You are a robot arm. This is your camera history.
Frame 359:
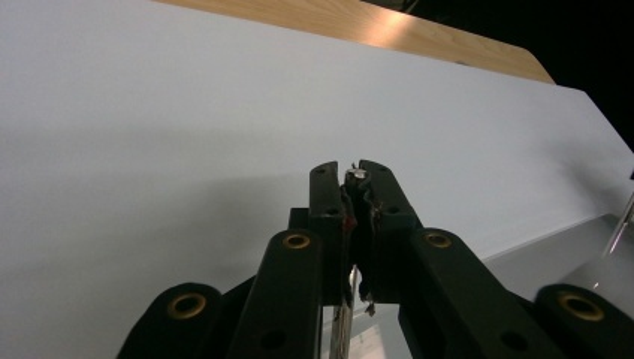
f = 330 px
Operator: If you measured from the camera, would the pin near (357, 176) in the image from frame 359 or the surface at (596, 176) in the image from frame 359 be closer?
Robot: The pin near (357, 176) in the image from frame 359
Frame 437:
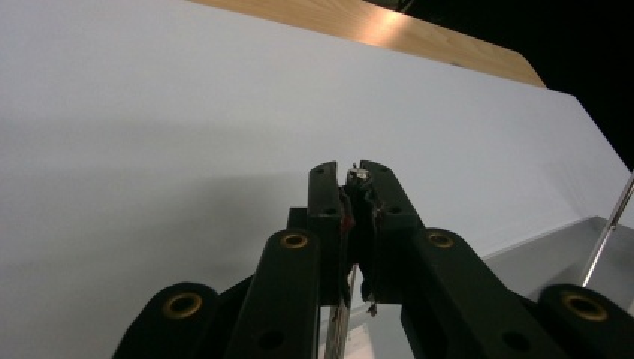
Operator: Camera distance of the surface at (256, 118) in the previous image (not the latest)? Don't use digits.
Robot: Fifteen centimetres
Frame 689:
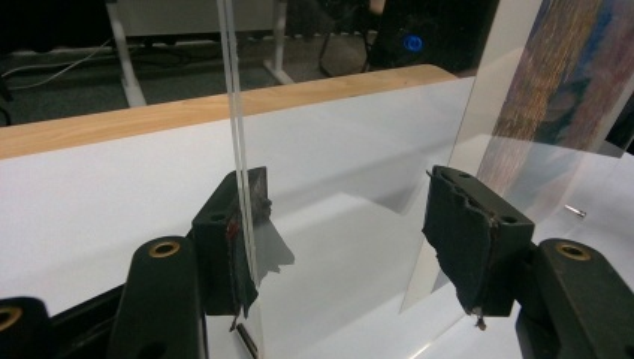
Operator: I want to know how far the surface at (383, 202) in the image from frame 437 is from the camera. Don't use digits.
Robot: Eight centimetres
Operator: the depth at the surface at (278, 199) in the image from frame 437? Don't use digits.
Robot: Fourteen centimetres
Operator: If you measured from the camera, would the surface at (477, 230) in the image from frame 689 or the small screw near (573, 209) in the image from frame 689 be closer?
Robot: The surface at (477, 230) in the image from frame 689
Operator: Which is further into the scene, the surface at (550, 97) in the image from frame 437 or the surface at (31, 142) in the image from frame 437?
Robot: The surface at (550, 97) in the image from frame 437
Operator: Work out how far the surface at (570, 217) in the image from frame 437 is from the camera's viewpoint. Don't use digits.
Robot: Twenty-seven centimetres
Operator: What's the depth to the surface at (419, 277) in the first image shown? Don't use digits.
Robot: Seven centimetres
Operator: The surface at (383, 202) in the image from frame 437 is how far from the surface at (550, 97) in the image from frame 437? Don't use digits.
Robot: Forty-five centimetres
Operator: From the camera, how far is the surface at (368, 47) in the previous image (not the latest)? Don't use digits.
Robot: Twenty-four centimetres
